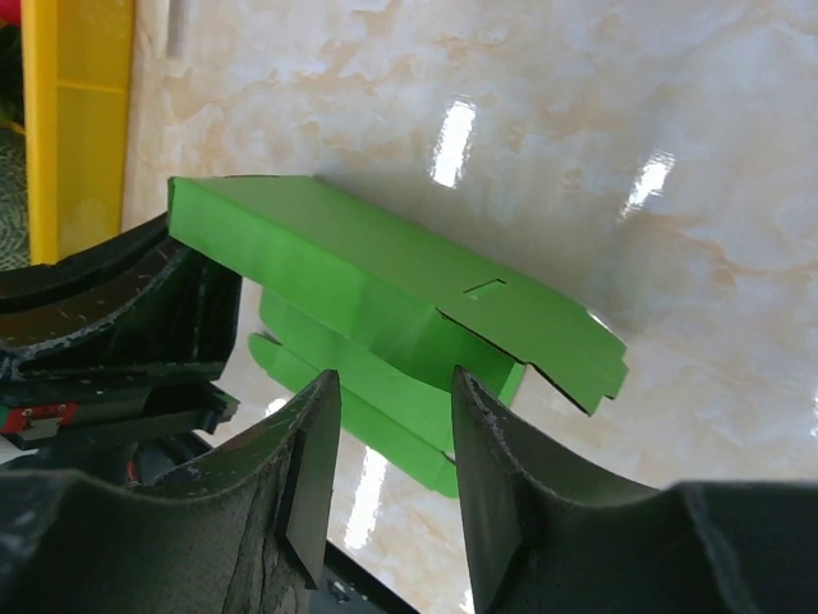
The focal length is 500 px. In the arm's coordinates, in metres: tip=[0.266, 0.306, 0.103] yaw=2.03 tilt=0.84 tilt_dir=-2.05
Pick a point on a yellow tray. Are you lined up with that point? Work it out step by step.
Yellow tray: at (78, 41)
Spot straight below the gripper: (404, 374)
Error right in the image ≈ -0.249 m
Error up in the image ≈ 0.137 m
Image right, in the arm's axes = (cos(yaw), sin(yaw)) = (cos(2.03), sin(2.03)) = (-0.443, 0.896)
Image up, in the arm's axes = (-sin(yaw), cos(yaw)) = (-0.896, -0.443)
Move = error right × image right + error up × image up = -0.249 × (-0.443, 0.896) + 0.137 × (-0.896, -0.443) = (-0.012, -0.284) m
Target = tip + move = (0.266, 0.306) + (-0.012, -0.284) = (0.254, 0.022) m
Distance to move = √((-0.012)² + (-0.284)²) = 0.284 m
Lined up (within 0.02 m)? 0.284 ≥ 0.02, so no
